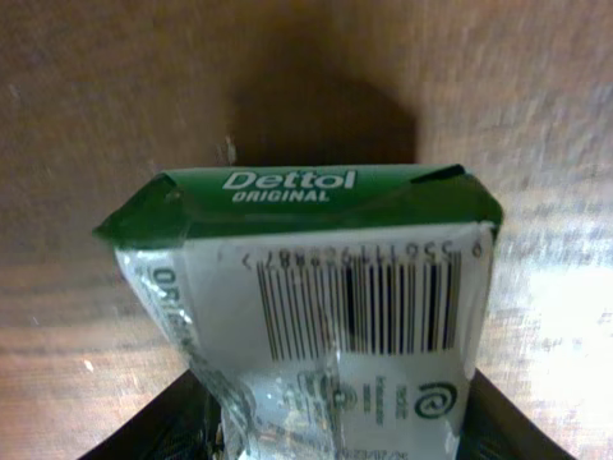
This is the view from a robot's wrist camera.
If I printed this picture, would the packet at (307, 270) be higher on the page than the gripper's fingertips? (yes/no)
Yes.
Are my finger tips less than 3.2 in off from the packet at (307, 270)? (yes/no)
Yes.
